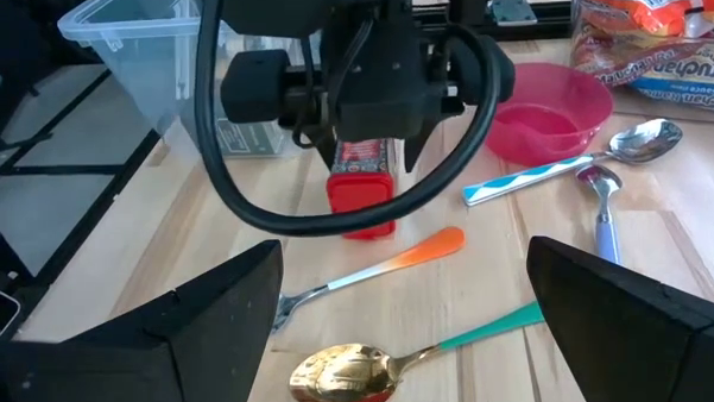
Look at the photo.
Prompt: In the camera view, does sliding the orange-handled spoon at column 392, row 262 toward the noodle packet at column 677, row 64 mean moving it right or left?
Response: Right

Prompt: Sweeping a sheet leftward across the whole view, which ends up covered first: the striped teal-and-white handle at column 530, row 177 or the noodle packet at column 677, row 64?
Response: The noodle packet

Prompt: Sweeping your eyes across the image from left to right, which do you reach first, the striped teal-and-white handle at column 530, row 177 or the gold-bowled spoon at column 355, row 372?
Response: The gold-bowled spoon

